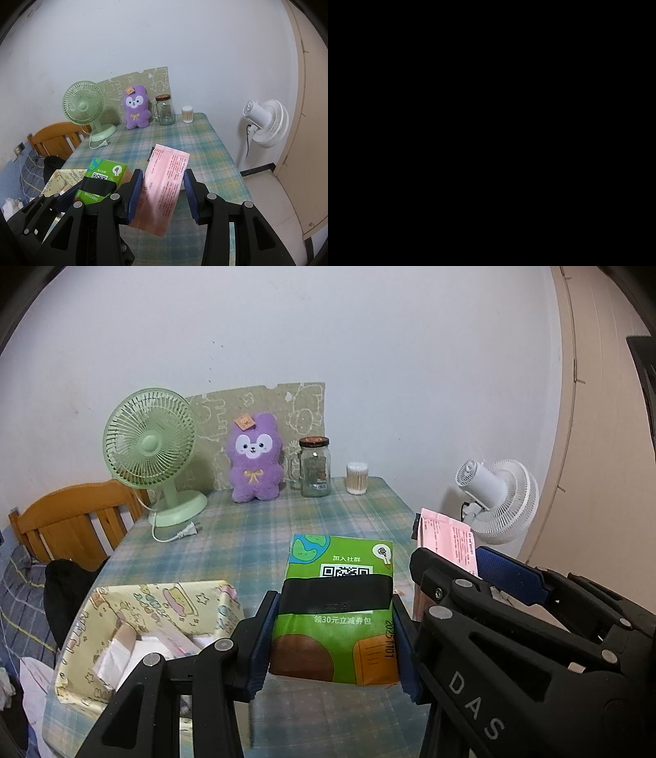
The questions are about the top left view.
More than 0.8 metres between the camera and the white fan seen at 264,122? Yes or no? No
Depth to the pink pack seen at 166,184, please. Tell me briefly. I'd say 0.116 metres.
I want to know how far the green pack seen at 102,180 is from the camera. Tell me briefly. Its depth is about 0.113 metres.
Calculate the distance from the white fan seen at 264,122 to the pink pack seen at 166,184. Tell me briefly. It comes to 0.678 metres.
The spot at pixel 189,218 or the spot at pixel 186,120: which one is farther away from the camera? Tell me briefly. The more distant is the spot at pixel 186,120.
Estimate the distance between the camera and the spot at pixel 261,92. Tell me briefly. Close to 0.605 metres.
